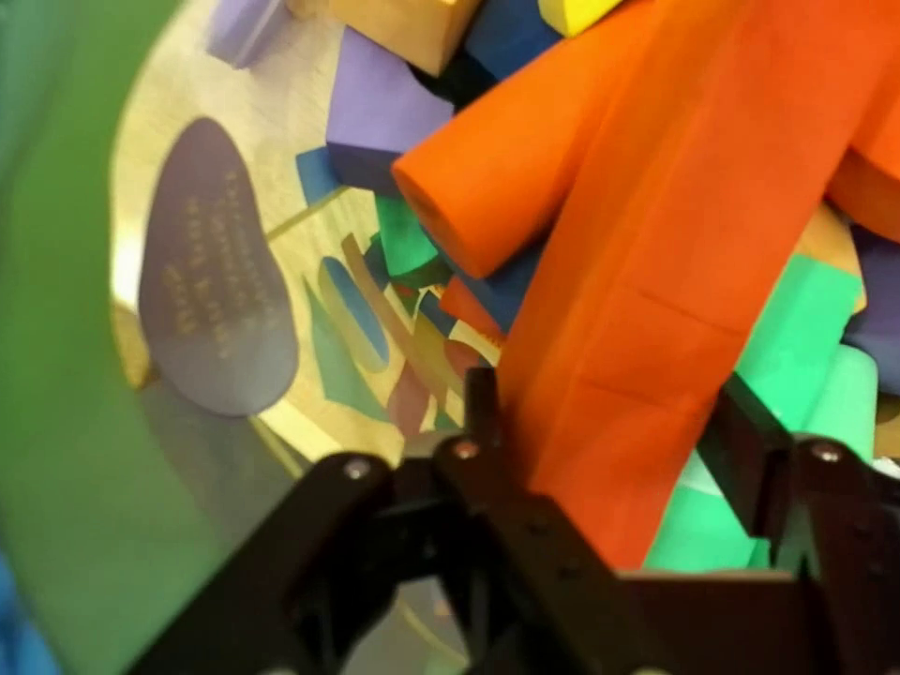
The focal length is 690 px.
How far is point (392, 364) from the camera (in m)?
0.218
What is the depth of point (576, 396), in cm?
13.9
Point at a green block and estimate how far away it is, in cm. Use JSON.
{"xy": [418, 270], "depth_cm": 25.3}
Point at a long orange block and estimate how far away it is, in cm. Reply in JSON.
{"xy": [739, 104], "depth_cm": 13.0}
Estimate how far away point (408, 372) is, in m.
0.229
